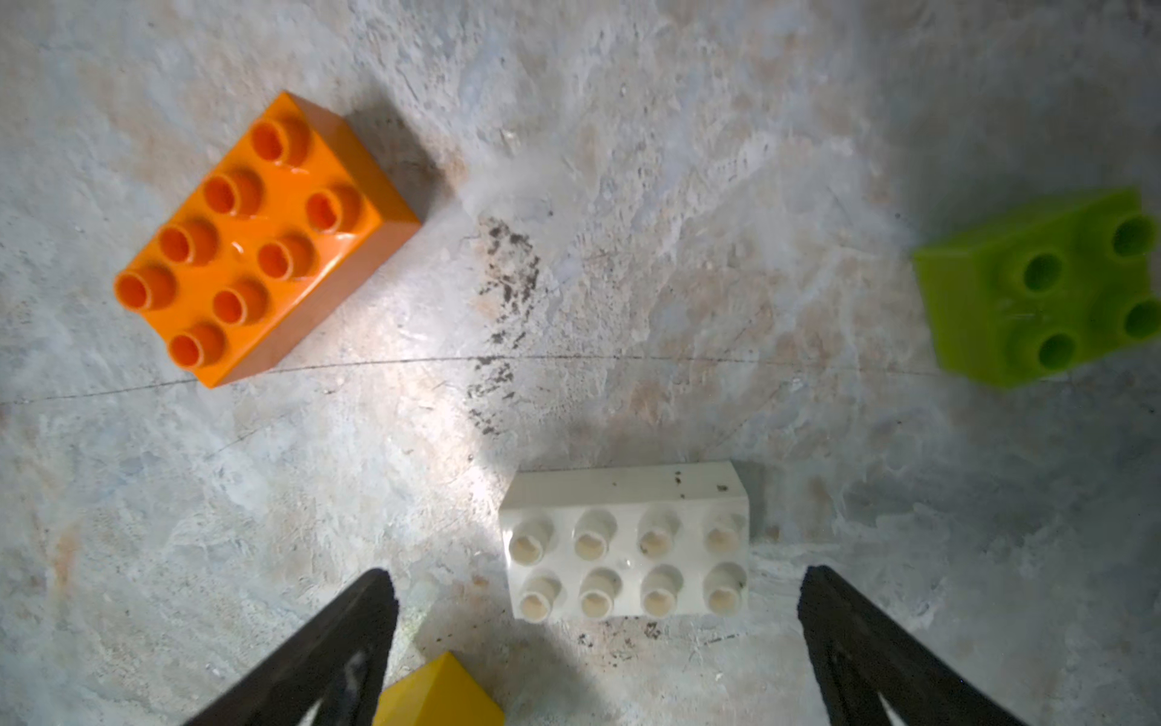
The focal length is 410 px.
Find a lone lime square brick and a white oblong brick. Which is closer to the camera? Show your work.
Lone lime square brick: at (1042, 288), depth ≈ 8.3 cm
White oblong brick: at (627, 546), depth ≈ 10.8 cm
Comparison: 8.3 < 10.8
Closer: lone lime square brick
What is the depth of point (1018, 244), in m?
0.084
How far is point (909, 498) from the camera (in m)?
0.117
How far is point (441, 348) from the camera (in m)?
0.115
